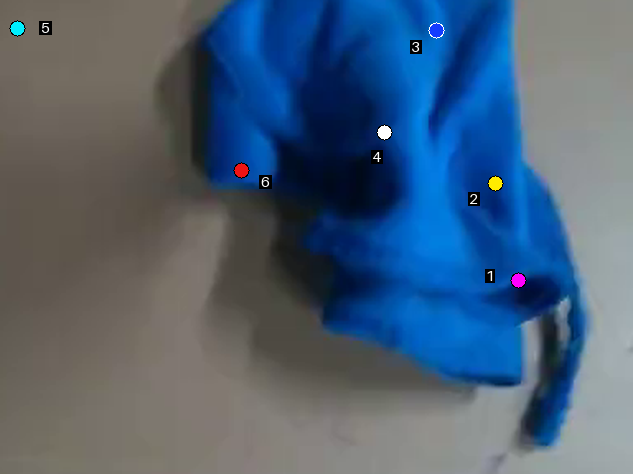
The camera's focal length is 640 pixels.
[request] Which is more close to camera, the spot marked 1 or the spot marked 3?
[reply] the spot marked 1
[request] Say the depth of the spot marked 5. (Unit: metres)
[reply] about 0.225 meters
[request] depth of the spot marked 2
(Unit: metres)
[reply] about 0.197 meters
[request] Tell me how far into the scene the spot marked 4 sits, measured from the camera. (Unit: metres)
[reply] about 0.175 meters
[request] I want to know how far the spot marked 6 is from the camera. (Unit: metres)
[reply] about 0.195 meters
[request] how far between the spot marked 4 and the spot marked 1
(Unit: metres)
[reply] about 0.055 meters
